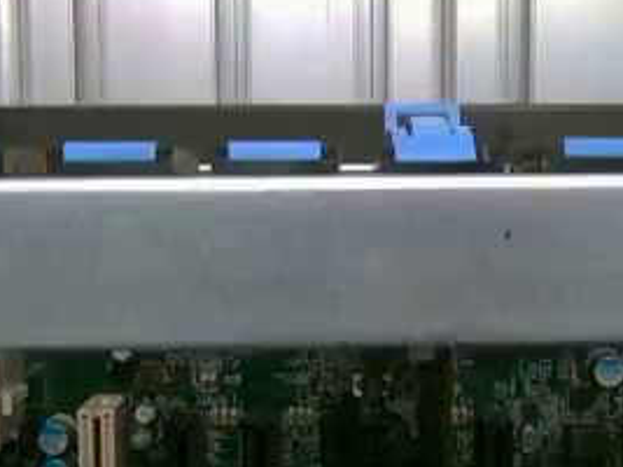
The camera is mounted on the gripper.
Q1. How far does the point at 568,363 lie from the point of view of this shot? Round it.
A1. 0.24 m

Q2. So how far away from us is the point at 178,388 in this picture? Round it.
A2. 0.25 m

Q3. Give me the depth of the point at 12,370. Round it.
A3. 0.24 m

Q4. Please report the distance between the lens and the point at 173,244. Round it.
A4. 0.09 m

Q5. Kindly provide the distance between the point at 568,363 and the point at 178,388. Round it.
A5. 0.10 m

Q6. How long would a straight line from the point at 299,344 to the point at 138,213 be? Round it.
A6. 0.02 m

